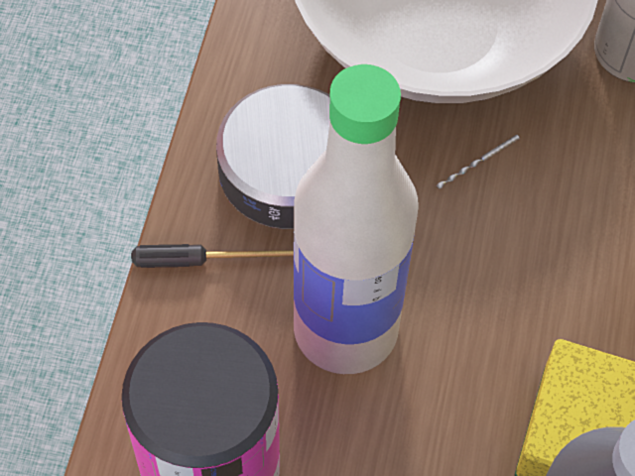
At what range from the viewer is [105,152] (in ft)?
6.432

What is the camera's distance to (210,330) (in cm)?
66.9

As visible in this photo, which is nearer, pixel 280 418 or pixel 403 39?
pixel 280 418

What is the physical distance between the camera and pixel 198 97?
86.8 cm

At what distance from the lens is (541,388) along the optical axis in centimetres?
74.5

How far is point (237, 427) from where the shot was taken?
64.6 cm

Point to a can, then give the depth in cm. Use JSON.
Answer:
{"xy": [271, 150], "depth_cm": 80.9}

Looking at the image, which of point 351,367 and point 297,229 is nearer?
point 297,229

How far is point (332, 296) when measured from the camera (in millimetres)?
697

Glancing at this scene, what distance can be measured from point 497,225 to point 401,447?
0.153 m

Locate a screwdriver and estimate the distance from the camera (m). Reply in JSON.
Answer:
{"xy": [189, 255], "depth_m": 0.800}

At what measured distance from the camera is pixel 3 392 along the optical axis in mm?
1782

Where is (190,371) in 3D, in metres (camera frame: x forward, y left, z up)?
(0.659, 0.060, -0.063)

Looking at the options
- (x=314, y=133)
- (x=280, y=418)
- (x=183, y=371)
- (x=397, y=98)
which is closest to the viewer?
(x=397, y=98)

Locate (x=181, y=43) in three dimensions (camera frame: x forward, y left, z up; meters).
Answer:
(2.055, 0.201, 0.288)

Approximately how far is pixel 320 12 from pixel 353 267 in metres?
0.253

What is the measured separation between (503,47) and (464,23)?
0.031m

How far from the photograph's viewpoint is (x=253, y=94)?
827 mm

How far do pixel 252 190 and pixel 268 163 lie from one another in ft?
0.066
